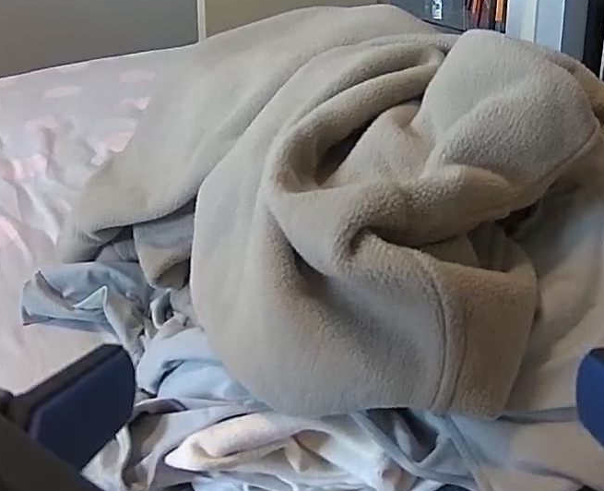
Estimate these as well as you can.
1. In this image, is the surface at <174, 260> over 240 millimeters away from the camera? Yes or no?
Yes.
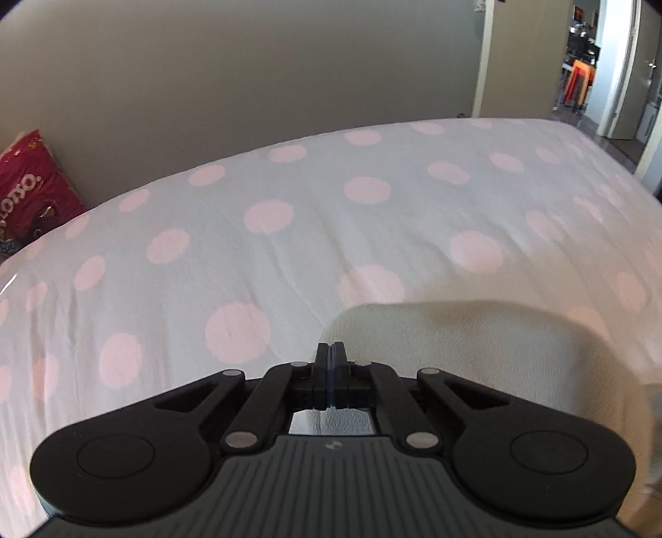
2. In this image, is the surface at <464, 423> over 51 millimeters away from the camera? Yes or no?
Yes.
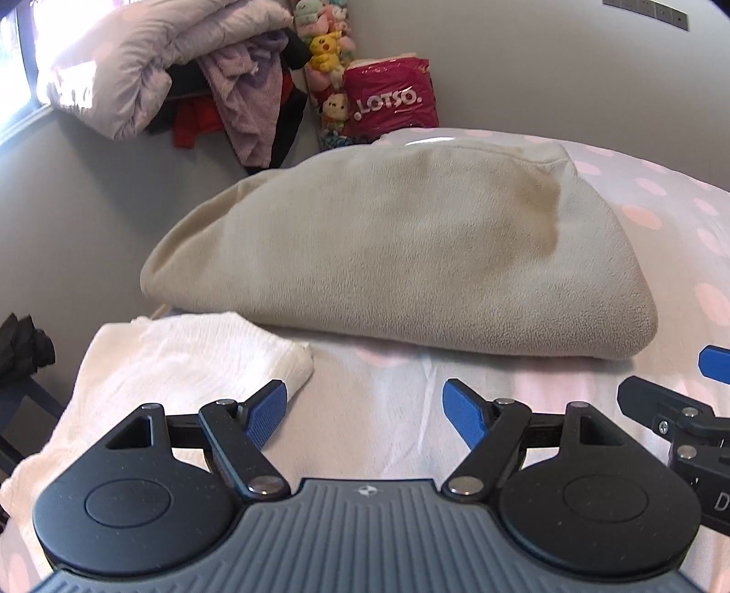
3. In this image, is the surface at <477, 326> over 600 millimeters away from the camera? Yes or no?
No.
